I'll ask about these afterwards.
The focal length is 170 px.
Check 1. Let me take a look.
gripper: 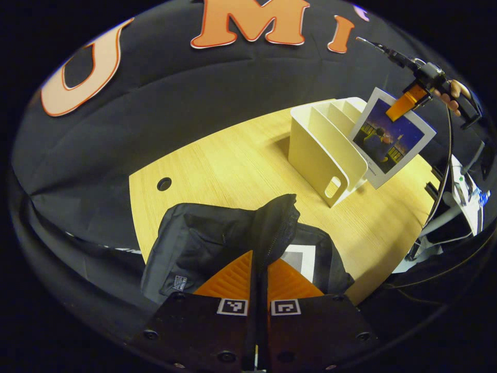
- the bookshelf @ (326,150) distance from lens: 34.9cm
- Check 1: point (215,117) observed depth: 57.3cm
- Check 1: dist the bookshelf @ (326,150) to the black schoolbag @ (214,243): 35.4cm
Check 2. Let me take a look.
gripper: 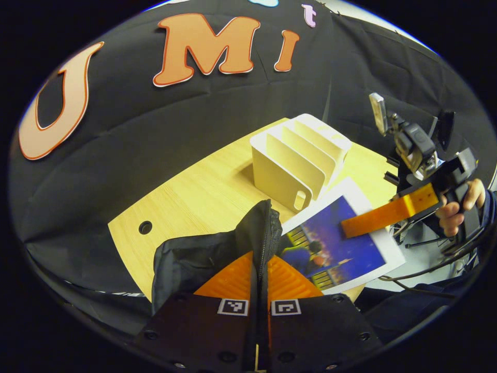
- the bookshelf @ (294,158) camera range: 50.0cm
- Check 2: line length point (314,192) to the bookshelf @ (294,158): 15.1cm
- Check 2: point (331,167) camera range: 50.5cm
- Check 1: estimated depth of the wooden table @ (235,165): 55.6cm
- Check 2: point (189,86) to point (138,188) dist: 46.5cm
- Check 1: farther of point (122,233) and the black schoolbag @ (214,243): point (122,233)
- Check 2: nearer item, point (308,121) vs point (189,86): point (189,86)
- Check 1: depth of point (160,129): 49.6cm
